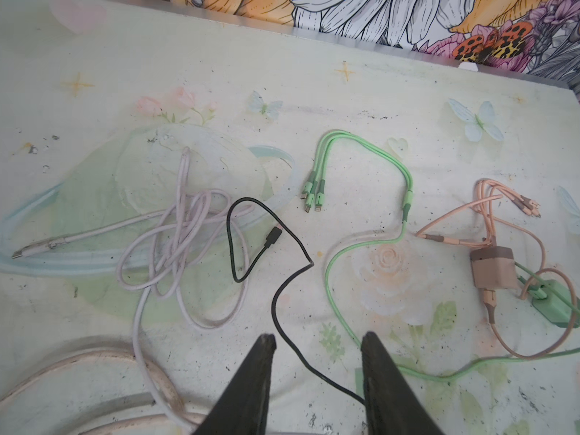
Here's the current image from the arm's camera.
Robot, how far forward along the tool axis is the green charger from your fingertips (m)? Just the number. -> 0.161
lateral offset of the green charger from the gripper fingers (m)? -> right: 0.308
